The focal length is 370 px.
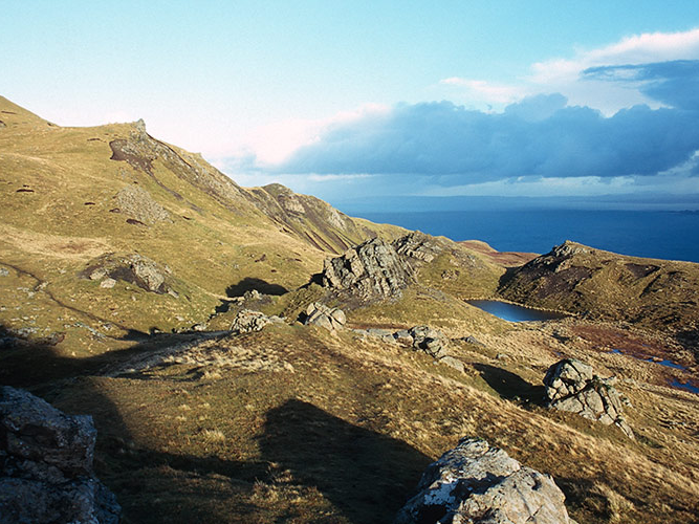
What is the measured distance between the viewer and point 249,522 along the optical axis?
11402 mm

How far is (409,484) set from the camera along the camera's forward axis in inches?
654

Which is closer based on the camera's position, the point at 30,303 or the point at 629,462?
the point at 629,462

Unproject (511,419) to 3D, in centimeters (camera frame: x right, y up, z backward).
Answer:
(1267, -1231, -2854)

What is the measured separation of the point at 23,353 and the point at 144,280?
88.7 feet

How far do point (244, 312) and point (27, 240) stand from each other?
53109 millimetres

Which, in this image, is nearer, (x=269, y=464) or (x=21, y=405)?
(x=21, y=405)

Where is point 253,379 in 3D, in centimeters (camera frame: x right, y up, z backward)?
(-702, -871, -2778)

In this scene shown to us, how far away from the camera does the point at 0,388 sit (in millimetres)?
11796

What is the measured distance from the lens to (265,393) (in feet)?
84.0

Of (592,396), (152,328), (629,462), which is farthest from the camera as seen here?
(152,328)

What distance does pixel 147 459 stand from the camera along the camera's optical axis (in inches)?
642

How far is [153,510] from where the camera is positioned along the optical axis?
11.7 m

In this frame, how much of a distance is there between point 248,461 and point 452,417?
50.4 feet

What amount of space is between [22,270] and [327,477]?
62080mm

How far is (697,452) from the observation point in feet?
101

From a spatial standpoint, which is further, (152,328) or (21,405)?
(152,328)

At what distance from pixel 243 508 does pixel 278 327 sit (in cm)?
2910

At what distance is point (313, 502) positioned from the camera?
13.7m

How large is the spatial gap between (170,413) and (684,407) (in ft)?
189

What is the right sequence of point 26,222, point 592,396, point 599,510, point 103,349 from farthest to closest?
point 26,222, point 103,349, point 592,396, point 599,510

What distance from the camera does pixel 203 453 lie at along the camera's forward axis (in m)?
17.5

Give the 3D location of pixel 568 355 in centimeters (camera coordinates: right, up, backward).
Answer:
(4191, -1805, -6968)
